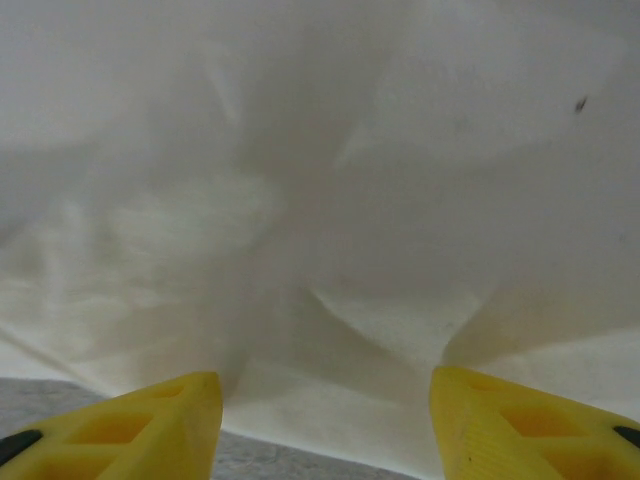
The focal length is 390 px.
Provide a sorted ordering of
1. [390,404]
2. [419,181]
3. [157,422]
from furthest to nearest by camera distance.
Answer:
1. [390,404]
2. [419,181]
3. [157,422]

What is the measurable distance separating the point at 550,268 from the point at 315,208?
0.057 metres

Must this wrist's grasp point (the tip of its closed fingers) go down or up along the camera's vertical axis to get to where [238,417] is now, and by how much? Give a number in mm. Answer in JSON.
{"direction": "down", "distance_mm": 19}

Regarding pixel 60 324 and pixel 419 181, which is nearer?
pixel 419 181

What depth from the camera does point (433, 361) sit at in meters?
0.105

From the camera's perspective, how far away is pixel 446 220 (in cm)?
9.1

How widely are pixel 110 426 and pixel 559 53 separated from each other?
0.112 m

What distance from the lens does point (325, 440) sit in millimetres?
119

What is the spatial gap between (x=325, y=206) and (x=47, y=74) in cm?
7.5

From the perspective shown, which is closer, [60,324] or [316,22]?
[316,22]

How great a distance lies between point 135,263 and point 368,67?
77 millimetres

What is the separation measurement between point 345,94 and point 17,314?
0.113 metres

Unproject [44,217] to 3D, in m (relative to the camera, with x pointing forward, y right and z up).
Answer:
(0.108, -0.077, 0.006)

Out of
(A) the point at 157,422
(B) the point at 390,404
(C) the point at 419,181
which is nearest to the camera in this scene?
(A) the point at 157,422

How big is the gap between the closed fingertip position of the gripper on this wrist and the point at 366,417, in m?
0.029

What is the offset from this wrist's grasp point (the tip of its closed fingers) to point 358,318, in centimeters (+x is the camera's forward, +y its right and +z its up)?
(1.1, 0.9, 1.5)

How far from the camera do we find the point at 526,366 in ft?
0.334

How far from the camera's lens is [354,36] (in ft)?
0.263

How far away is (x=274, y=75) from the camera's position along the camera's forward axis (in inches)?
3.37

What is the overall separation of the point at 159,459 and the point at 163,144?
0.069m

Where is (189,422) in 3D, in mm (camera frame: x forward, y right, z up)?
(76, -26, -36)

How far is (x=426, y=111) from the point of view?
0.273 feet

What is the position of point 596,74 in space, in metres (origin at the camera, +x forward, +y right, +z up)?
(0.076, 0.054, 0.033)

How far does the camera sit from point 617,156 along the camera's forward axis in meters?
0.080

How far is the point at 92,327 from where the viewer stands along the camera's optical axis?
0.114 meters

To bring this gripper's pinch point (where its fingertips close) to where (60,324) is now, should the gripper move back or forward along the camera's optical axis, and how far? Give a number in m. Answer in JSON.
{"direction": "forward", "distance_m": 0.020}

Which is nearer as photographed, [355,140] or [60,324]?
[355,140]
